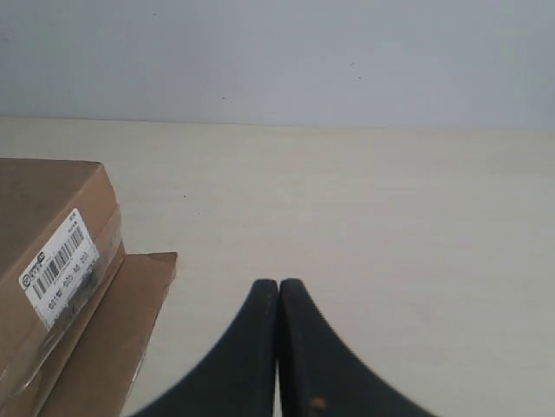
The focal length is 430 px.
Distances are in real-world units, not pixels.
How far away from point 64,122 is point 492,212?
646 mm

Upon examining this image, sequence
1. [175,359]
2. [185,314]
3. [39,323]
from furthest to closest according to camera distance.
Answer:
1. [185,314]
2. [175,359]
3. [39,323]

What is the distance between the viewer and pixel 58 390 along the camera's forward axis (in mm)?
299

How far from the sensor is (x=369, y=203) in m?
0.519

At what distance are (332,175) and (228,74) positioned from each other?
240mm

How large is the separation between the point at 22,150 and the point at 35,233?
1.313 feet

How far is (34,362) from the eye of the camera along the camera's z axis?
265 millimetres

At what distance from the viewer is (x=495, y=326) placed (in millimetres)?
363

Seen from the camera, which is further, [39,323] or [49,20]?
[49,20]

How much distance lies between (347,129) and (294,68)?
134 mm

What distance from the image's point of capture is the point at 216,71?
66.7 centimetres

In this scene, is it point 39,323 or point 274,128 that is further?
point 274,128

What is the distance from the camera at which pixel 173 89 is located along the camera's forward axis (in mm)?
687

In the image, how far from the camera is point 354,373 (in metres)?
0.073

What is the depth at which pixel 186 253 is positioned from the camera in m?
0.431

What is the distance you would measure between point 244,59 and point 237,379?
63.0cm

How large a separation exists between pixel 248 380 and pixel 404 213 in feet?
1.510

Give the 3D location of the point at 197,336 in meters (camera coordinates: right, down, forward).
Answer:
(-0.063, 0.116, 0.345)

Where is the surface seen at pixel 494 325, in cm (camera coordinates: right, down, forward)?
(18.4, 11.2, 36.3)

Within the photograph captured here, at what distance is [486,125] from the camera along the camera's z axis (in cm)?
70.5

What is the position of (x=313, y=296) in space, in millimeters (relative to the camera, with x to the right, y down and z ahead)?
(34, 94, 385)

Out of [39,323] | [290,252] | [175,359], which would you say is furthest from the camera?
[290,252]

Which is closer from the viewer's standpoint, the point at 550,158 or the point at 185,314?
the point at 185,314
